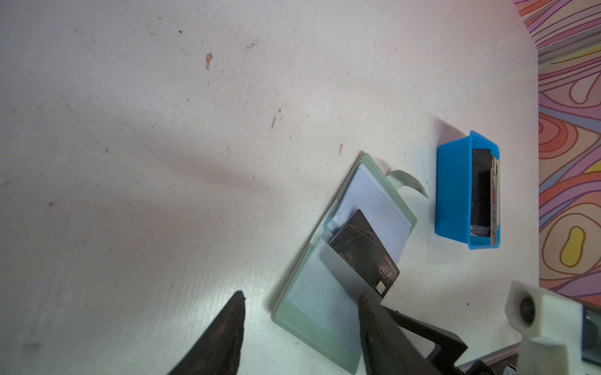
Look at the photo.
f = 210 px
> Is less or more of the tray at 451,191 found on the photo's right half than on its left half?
more
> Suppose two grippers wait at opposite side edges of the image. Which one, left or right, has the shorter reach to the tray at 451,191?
right
